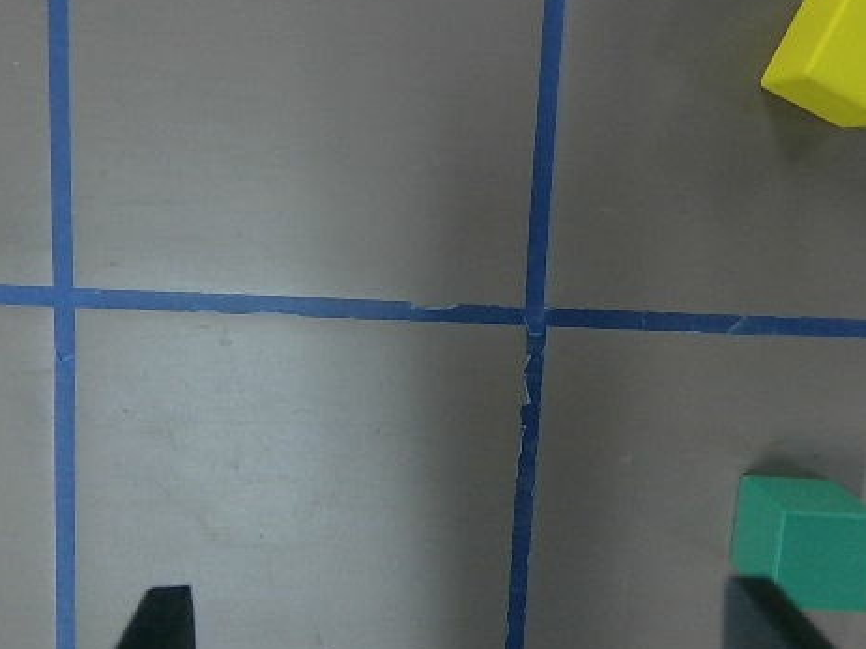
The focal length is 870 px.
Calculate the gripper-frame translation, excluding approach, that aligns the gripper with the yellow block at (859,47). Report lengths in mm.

right: 194 mm and up: 138 mm

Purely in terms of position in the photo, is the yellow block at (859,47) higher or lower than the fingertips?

higher

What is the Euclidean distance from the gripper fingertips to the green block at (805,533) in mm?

319 mm

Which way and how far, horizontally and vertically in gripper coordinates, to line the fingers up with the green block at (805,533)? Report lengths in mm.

right: 185 mm and down: 87 mm

